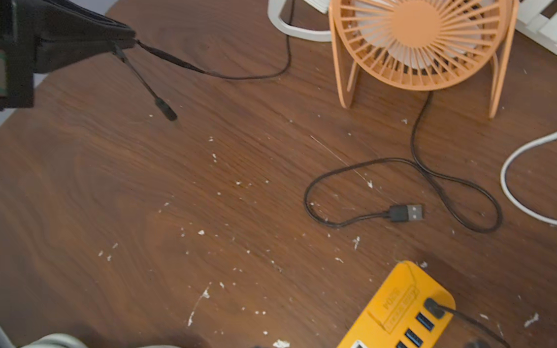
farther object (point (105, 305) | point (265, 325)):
point (105, 305)
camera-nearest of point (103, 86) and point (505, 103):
point (505, 103)
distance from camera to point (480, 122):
26.3 cm
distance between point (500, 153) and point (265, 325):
23.7 cm
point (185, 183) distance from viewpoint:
36.4 cm
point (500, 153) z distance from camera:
24.7 cm
